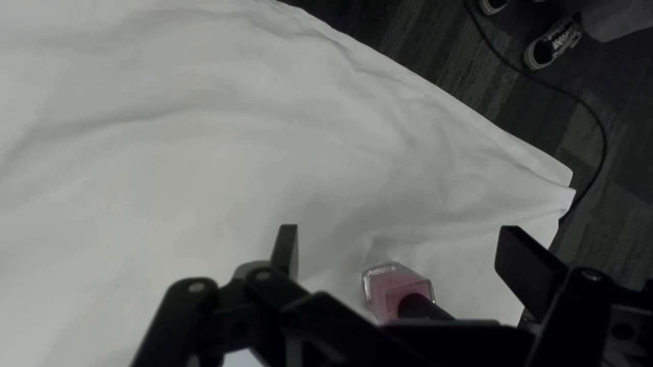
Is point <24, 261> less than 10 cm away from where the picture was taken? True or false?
False.
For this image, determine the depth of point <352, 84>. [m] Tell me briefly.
In this image, the depth of point <352, 84> is roughly 0.230 m.
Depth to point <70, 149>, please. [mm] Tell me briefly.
From where the picture was taken, point <70, 149> is about 203 mm away.
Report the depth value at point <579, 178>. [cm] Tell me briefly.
In camera coordinates, point <579, 178> has a depth of 128.4 cm.
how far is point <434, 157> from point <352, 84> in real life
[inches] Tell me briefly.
Point <352, 84> and point <434, 157> are 2.8 in apart.
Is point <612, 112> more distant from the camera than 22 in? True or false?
True.
